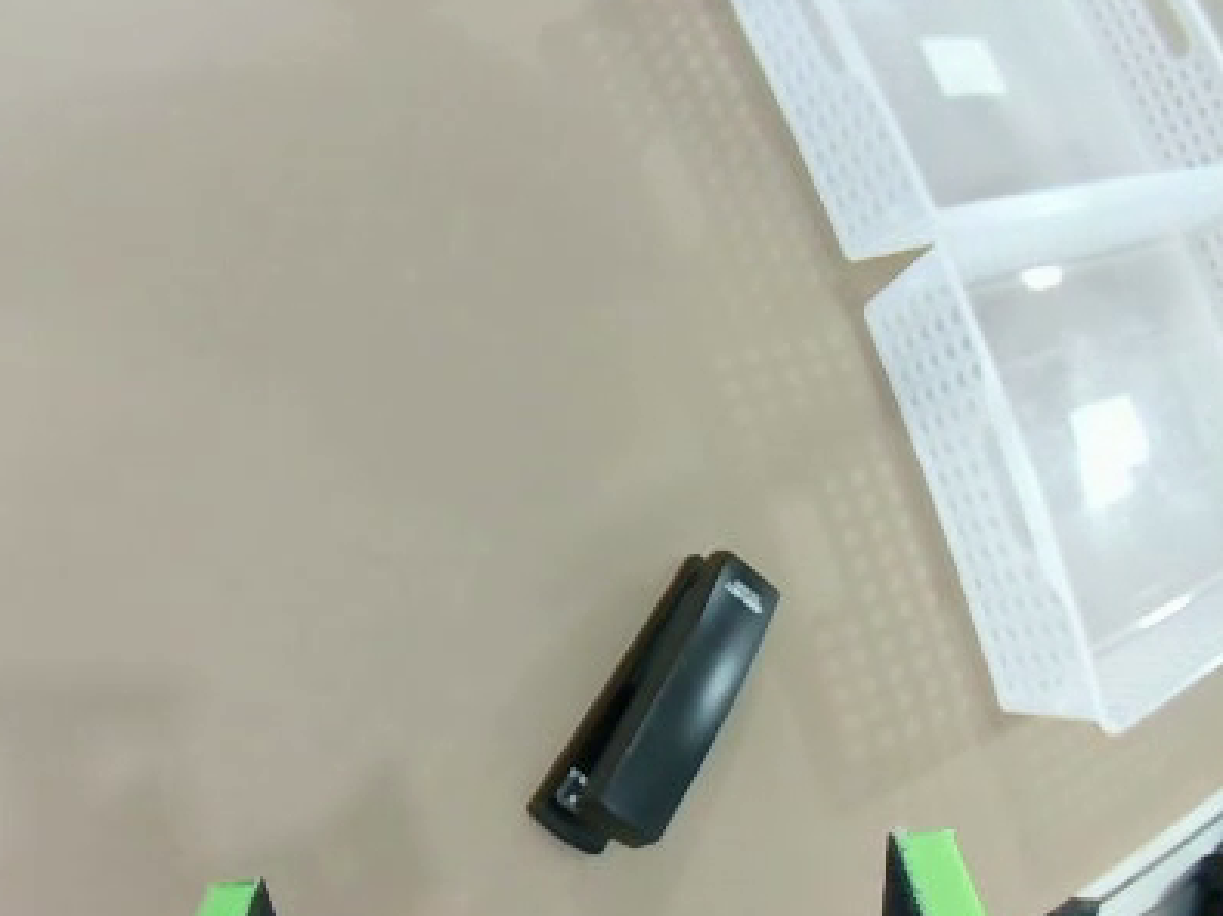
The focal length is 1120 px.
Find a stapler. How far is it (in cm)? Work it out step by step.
Position in the image: (657, 707)
Endpoints: (577, 847), (755, 571)
Span in pixels = sqrt((755 - 577)^2 + (847 - 571)^2) = 328 px
Actual span ≈ 12.0 cm
Distance = focal length * actual span / span in pixels = 1120 * 12.0 / 328 = 41.0 cm
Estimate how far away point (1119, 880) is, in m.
0.631
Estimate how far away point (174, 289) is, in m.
0.401
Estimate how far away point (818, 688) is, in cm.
44.4
